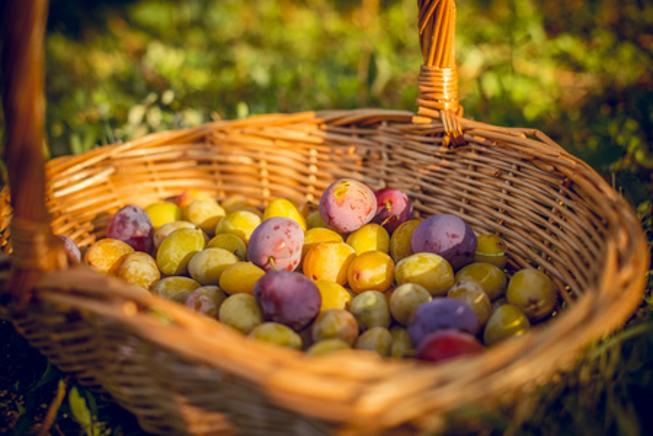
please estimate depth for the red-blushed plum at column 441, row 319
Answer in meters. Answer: Roughly 0.420 m from the viewpoint.
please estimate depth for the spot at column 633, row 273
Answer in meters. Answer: Roughly 0.375 m from the viewpoint.
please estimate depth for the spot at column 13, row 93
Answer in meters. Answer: Roughly 0.365 m from the viewpoint.
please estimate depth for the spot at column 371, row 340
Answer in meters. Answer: Roughly 0.444 m from the viewpoint.
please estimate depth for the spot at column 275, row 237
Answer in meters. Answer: Roughly 0.503 m from the viewpoint.
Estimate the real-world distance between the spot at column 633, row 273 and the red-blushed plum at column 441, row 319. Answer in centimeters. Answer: Just about 11.4 cm.
